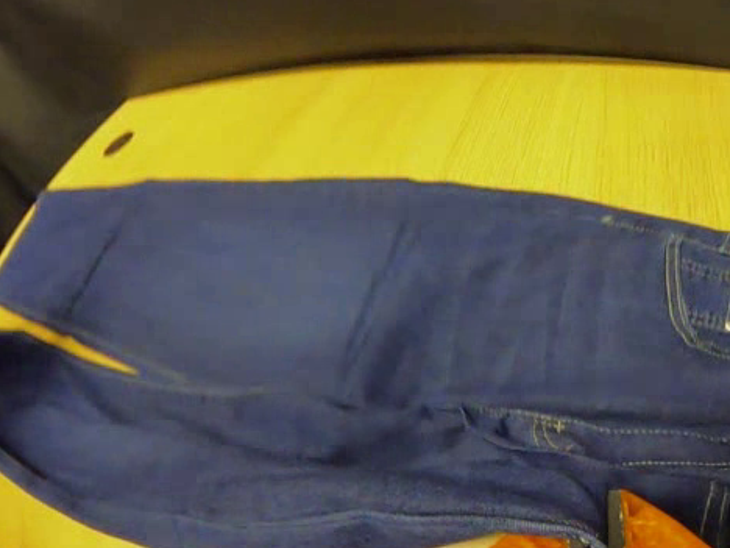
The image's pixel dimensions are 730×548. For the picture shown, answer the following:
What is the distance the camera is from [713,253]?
266mm

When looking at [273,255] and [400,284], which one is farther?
[273,255]

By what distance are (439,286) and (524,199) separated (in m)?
0.101

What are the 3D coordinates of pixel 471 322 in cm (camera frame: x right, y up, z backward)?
(6.5, -3.3, -29.9)

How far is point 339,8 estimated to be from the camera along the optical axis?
527mm

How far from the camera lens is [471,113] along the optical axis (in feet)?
1.573

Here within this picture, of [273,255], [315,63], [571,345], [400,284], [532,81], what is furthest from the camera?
[315,63]

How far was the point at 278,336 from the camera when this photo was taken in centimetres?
33.3

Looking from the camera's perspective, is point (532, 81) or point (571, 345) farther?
point (532, 81)

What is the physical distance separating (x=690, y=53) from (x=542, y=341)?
0.424 metres

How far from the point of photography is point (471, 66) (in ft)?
1.785

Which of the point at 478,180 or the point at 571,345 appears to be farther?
the point at 478,180

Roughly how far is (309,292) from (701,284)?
26.2 cm

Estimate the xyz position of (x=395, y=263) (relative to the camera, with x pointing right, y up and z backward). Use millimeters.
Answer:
(21, 8, -344)

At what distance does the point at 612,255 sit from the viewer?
297mm

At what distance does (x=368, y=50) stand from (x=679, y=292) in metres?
0.495

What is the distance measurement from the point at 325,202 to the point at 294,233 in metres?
0.040

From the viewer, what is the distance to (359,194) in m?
0.408

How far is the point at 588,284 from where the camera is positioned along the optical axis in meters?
0.288

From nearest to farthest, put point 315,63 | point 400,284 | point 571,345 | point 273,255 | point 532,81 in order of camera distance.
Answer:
point 571,345
point 400,284
point 273,255
point 532,81
point 315,63

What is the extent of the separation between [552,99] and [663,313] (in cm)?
30.8

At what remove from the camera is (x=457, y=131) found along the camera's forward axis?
464mm

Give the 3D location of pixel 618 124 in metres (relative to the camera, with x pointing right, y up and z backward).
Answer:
(0.222, 0.164, -0.405)
